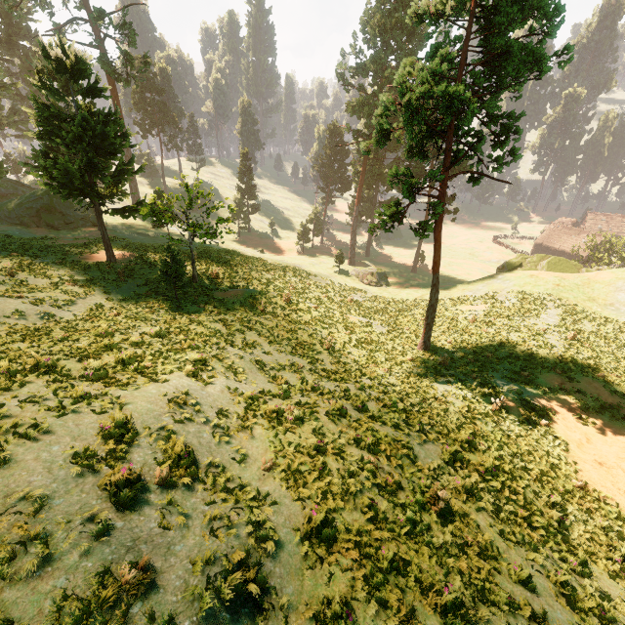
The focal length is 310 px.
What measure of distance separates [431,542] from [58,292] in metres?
20.4

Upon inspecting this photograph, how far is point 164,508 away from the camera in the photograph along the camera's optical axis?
5.70 meters

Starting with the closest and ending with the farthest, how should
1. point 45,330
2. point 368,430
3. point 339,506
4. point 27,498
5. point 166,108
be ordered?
point 27,498
point 339,506
point 368,430
point 45,330
point 166,108

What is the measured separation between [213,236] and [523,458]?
20.4 metres

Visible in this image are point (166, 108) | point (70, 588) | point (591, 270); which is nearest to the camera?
point (70, 588)

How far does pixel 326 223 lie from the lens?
7856 centimetres

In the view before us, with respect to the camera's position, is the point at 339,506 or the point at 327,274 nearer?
the point at 339,506

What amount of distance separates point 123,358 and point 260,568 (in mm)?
8064

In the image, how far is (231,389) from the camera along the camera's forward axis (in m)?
10.7

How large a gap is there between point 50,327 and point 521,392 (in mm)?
22241

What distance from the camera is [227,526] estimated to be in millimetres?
5809

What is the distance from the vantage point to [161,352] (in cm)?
1165

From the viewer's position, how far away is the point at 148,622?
13.2 feet

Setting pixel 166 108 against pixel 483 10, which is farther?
pixel 166 108

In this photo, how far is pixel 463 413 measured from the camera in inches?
525

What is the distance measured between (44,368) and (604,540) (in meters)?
17.1

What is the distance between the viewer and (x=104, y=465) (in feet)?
19.4

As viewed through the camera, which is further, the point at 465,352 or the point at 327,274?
the point at 327,274

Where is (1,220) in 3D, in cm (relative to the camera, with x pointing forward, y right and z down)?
(3597, -3580, -1062)

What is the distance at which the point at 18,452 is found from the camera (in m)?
5.46

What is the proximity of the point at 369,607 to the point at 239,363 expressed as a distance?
8898 millimetres

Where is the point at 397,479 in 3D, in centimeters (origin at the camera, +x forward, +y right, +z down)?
(846, 231, 451)

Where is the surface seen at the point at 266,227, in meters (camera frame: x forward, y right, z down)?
(76.56, -11.36, -20.94)
